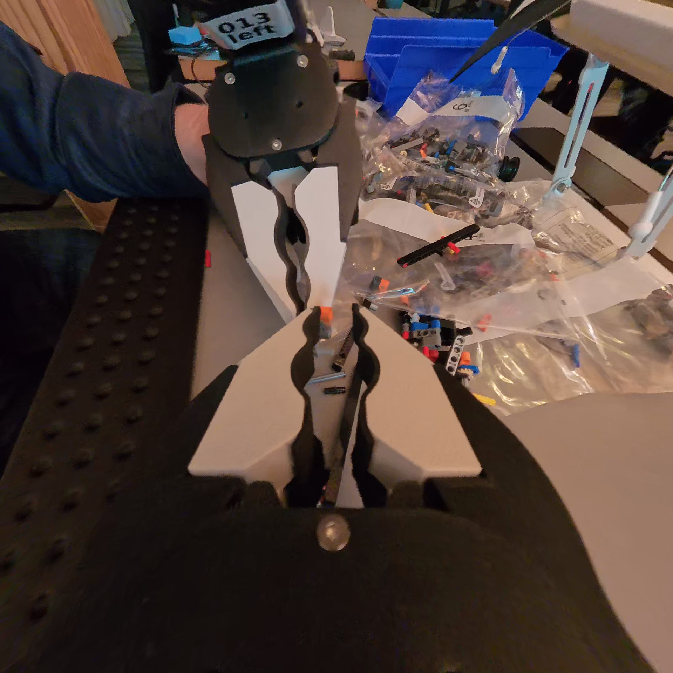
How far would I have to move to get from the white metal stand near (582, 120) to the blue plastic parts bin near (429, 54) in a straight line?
approx. 26.9 cm
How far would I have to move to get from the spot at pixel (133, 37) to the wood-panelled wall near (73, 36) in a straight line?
approx. 466.2 cm
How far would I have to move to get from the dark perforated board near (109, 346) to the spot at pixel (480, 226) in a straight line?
approx. 35.8 cm
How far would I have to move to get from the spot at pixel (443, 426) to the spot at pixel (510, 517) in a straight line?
approx. 2.2 cm
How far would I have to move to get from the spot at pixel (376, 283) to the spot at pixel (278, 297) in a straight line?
approx. 13.1 cm
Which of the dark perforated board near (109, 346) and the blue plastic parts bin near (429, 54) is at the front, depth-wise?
the dark perforated board
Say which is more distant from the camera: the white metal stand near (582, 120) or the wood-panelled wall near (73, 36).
the wood-panelled wall
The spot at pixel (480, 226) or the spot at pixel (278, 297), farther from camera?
the spot at pixel (480, 226)
